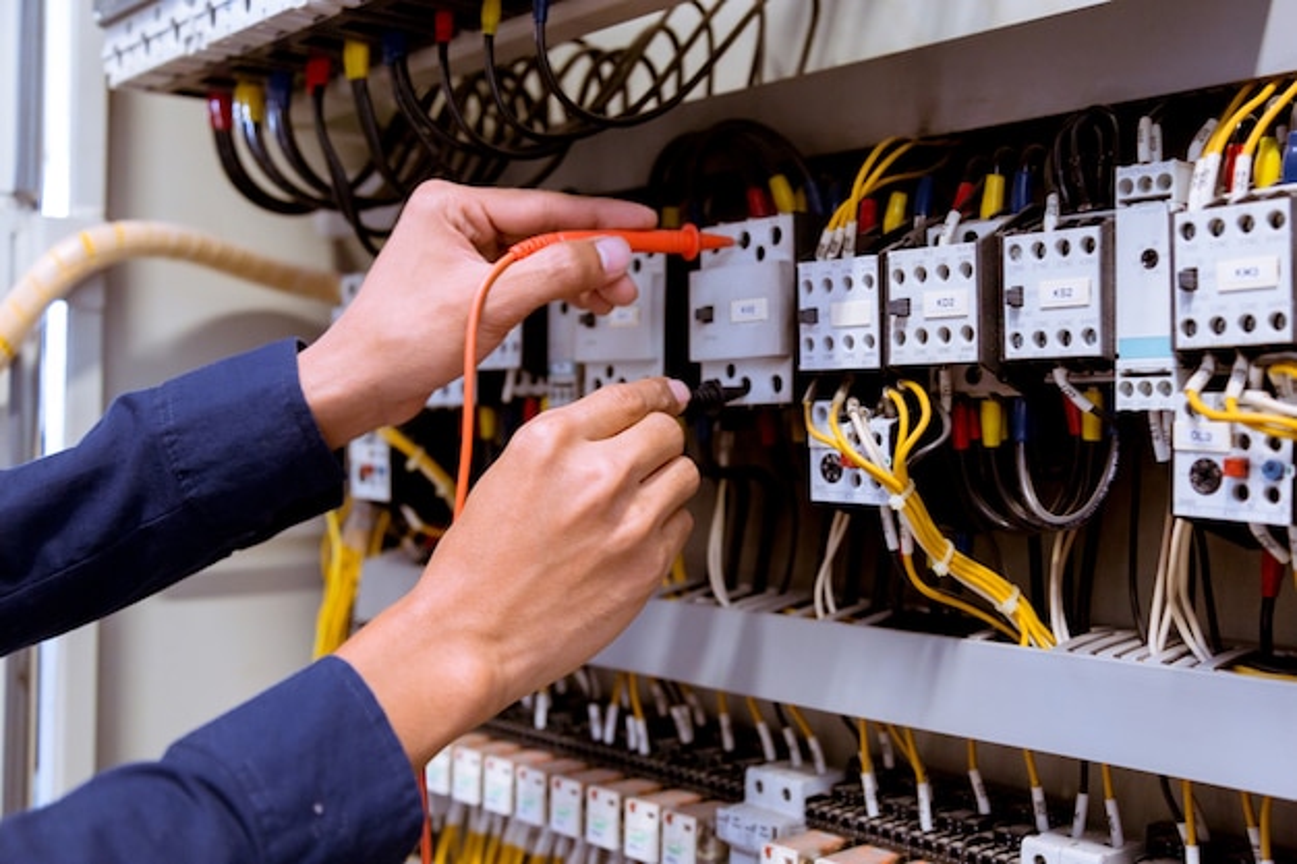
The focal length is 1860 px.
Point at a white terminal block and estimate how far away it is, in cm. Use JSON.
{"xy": [1146, 284], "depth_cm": 76.9}
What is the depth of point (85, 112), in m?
1.16
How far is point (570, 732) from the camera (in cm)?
109.1
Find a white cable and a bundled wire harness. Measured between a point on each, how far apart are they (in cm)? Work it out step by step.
White cable: pixel (1159, 595), depth ≈ 83.0 cm
Bundled wire harness: pixel (918, 510), depth ≈ 83.0 cm
Offset in the image plane ≈ 11.3 cm
Depth offset = 83.0 − 83.0 = 0.0 cm
Total distance = √(offset in the image plane² + depth offset²) = √(11.3² + 0.0²) = 11.3 cm
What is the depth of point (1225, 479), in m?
0.74
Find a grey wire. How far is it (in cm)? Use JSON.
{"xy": [1082, 508], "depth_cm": 83.9}
